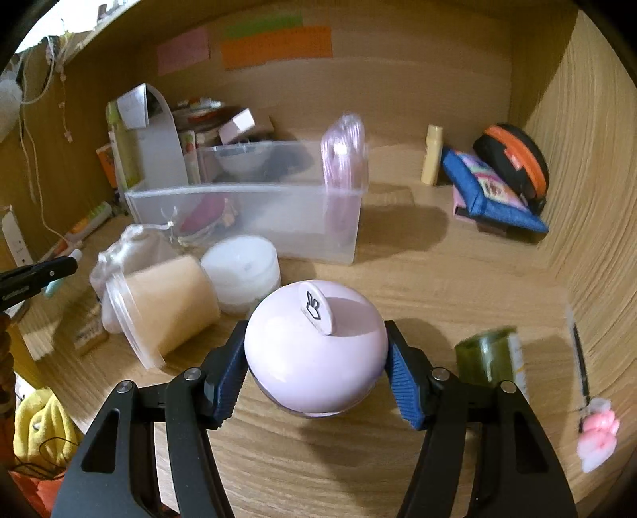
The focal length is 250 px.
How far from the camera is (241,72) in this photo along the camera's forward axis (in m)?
0.336

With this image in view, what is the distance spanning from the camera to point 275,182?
0.343m

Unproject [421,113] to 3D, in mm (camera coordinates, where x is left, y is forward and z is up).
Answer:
(-178, 325, 253)

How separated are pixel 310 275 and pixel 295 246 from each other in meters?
0.030

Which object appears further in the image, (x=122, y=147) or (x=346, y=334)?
(x=122, y=147)

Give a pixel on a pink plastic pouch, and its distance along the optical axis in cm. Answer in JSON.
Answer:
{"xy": [344, 159], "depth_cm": 17.1}

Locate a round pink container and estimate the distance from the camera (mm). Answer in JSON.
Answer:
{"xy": [315, 351], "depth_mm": 81}

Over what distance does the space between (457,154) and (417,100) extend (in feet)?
0.371

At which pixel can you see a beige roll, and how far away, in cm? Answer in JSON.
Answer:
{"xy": [171, 307], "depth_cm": 12.7}

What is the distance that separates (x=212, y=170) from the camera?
0.346 meters

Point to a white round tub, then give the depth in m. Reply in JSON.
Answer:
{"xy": [241, 271], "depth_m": 0.175}

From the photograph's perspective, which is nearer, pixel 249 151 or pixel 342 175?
pixel 342 175

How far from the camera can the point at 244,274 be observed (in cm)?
17.3

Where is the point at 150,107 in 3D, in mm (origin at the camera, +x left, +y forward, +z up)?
(272, 278, 263)

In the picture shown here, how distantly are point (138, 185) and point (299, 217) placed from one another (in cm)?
20.0

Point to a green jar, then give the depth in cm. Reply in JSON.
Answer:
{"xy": [488, 355], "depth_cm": 10.0}

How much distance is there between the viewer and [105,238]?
28.9 cm

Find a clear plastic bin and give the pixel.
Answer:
[255,215]

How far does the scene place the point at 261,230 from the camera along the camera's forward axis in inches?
8.39

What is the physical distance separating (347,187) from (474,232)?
0.191m

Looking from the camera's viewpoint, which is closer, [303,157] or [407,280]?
[407,280]

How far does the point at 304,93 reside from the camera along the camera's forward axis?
350 mm

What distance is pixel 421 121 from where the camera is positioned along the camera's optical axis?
13.17 inches
